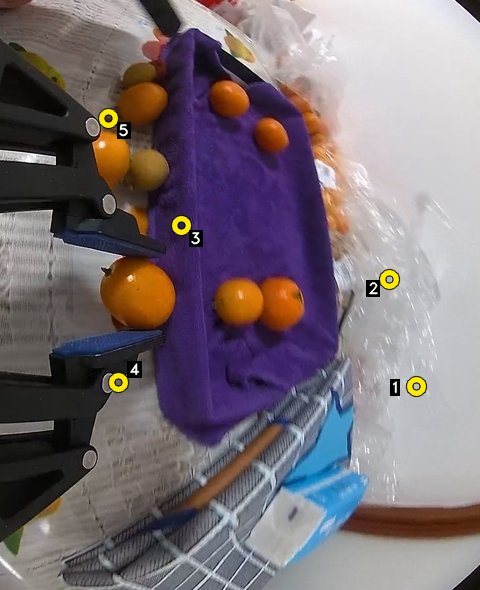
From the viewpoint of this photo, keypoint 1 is 353 mm away.
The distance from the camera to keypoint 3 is 134 mm.
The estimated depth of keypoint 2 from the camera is 358 mm.
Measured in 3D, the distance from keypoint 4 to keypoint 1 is 453 mm.
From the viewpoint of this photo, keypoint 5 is 129 mm away.
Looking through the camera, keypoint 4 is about 128 mm away.
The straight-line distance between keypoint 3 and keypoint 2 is 348 mm.
